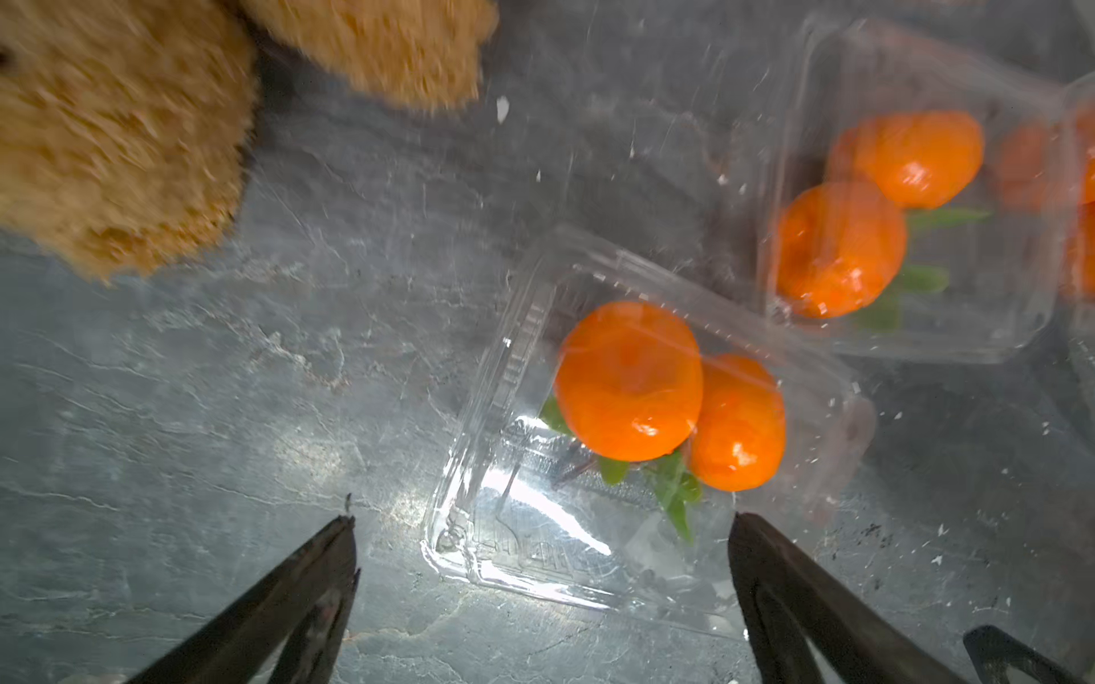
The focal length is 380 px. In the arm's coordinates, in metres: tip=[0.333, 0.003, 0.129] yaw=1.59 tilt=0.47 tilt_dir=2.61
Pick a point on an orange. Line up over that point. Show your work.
Orange: at (842, 226)
Going straight down, the gripper lands at: (492, 411)
Error right in the picture ≈ 0.163 m
Error up in the picture ≈ 0.088 m
Picture right, in the arm's axes = (cos(yaw), sin(yaw)) = (cos(1.59), sin(1.59)) = (-0.019, 1.000)
Picture up, in the arm's axes = (-sin(yaw), cos(yaw)) = (-1.000, -0.019)
Move = error right * picture right + error up * picture up = 0.163 * (-0.019, 1.000) + 0.088 * (-1.000, -0.019) = (-0.091, 0.161) m
Target = tip + move = (0.333, 0.003) + (-0.091, 0.161) = (0.242, 0.164) m
Length of the move = sqrt((-0.091)^2 + 0.161^2) = 0.185 m
Lined up before moving (within 0.02 m)? 0.185 >= 0.02, so no
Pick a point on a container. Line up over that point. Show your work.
Container: at (530, 528)
Going straight down, the gripper lands at: (492, 411)
Error right in the picture ≈ 0.021 m
Error up in the picture ≈ -0.065 m
Picture right, in the arm's axes = (cos(yaw), sin(yaw)) = (cos(1.59), sin(1.59)) = (-0.019, 1.000)
Picture up, in the arm's axes = (-sin(yaw), cos(yaw)) = (-1.000, -0.019)
Move = error right * picture right + error up * picture up = 0.021 * (-0.019, 1.000) + (-0.065) * (-1.000, -0.019) = (0.065, 0.022) m
Target = tip + move = (0.333, 0.003) + (0.065, 0.022) = (0.398, 0.025) m
Length of the move = sqrt(0.065^2 + 0.022^2) = 0.069 m
Lined up before moving (within 0.02 m)? 0.069 >= 0.02, so no
